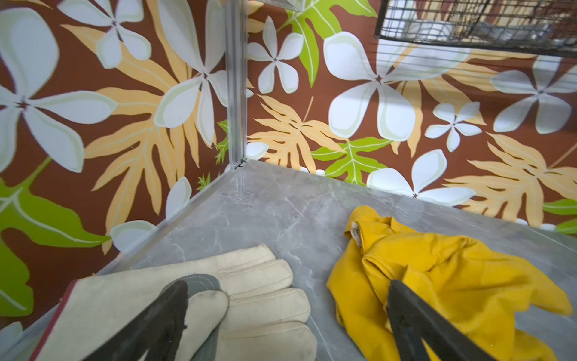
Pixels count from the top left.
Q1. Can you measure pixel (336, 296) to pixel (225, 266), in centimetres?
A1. About 13.9 cm.

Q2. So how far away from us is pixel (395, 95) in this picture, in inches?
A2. About 16.9 in.

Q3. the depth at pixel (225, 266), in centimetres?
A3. About 25.9 cm.

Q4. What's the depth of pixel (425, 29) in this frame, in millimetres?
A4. About 272 mm.

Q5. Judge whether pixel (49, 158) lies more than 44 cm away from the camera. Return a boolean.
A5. False

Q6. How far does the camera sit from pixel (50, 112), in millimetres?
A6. About 204 mm.

